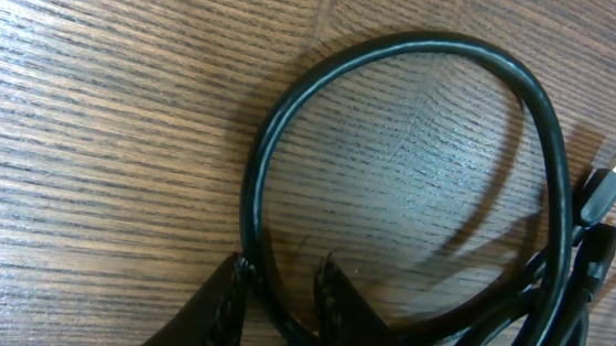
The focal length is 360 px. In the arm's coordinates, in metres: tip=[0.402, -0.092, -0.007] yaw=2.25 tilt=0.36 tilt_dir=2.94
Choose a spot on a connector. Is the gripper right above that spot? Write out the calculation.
Connector: pixel (605, 186)
Going straight down, the gripper lands at: (275, 264)
Offset right in the image ≈ 0.113 m
Offset up in the image ≈ 0.016 m
Image right, in the arm's axes = (cos(yaw), sin(yaw)) = (cos(2.25), sin(2.25)) = (-0.628, 0.778)
Image up, in the arm's axes = (-sin(yaw), cos(yaw)) = (-0.778, -0.628)
Move = offset right × image right + offset up × image up = 0.113 × (-0.628, 0.778) + 0.016 × (-0.778, -0.628) = (-0.083, 0.078) m
Target = tip + move = (0.402, -0.092) + (-0.083, 0.078) = (0.319, -0.014) m
Length of the move = √((-0.083)² + 0.078²) = 0.114 m
Lined up (within 0.02 m)? 0.114 ≥ 0.02, so no
